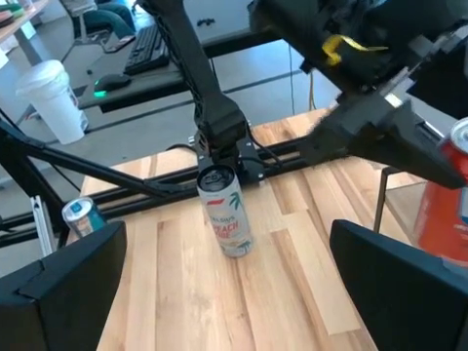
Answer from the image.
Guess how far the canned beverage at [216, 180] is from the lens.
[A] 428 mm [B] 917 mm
[A] 428 mm
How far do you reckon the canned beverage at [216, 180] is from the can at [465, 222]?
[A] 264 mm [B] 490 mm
[A] 264 mm
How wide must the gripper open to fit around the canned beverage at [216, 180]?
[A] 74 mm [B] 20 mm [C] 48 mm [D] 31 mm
[C] 48 mm
